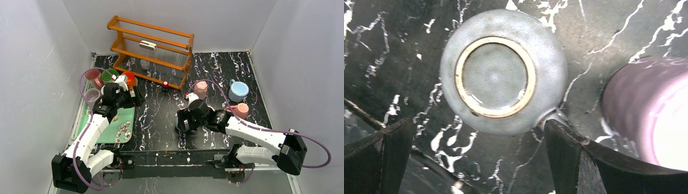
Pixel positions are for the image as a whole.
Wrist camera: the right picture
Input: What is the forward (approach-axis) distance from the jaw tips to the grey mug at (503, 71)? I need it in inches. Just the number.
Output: 1.0
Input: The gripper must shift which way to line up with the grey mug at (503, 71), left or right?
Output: right
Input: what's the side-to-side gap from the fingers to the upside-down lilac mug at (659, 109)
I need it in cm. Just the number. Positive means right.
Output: +10.8
